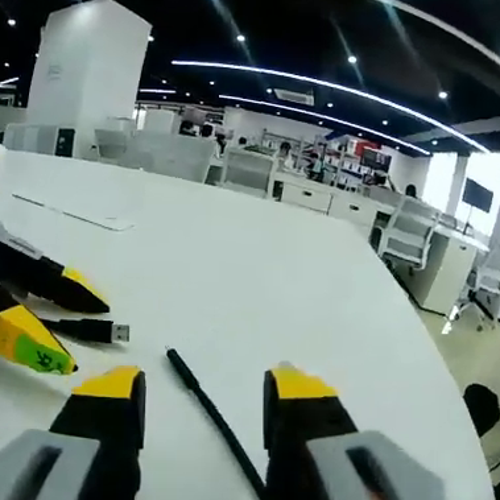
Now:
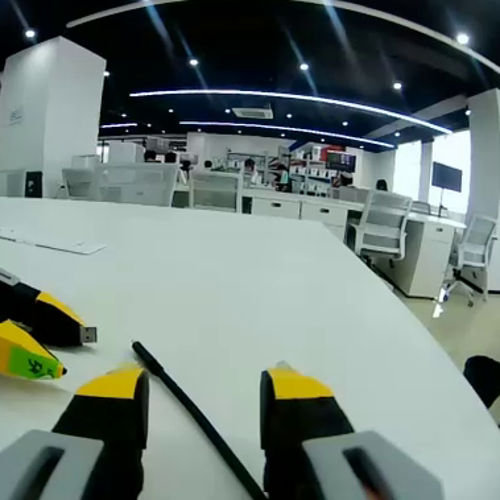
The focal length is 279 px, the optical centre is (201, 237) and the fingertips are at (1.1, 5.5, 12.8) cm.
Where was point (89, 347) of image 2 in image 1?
[118, 345]
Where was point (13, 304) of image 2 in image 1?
[35, 279]
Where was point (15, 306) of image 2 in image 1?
[36, 282]
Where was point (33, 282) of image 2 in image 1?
[57, 258]
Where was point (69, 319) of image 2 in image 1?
[95, 299]
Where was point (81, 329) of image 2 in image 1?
[112, 327]
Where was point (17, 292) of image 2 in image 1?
[40, 266]
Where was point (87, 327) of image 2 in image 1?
[119, 325]
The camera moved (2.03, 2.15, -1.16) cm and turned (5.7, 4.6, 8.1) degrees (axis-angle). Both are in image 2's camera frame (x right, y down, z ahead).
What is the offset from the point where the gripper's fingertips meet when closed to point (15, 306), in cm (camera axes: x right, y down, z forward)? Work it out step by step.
In image 1: (36, 282)
Lens distortion: too large to triangulate
Depth by eye: about 17.7 cm
Right of the camera: about -14.5 cm
Down from the camera: about 5.4 cm
Offset = (right, down, depth) - fingertips = (-14.5, 5.4, 17.7) - (1.1, 5.5, 12.8) = (-15.6, -0.1, 4.9) cm
If I closed now, would that point be between the fingertips? no
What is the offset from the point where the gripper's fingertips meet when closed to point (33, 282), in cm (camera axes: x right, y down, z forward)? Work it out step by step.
In image 1: (57, 258)
Lens distortion: too large to triangulate
Depth by eye: about 28.3 cm
Right of the camera: about -19.8 cm
Down from the camera: about 5.3 cm
Offset = (right, down, depth) - fingertips = (-19.8, 5.3, 28.3) - (1.1, 5.5, 12.8) = (-20.9, -0.2, 15.5) cm
If I closed now, would that point be between the fingertips? no
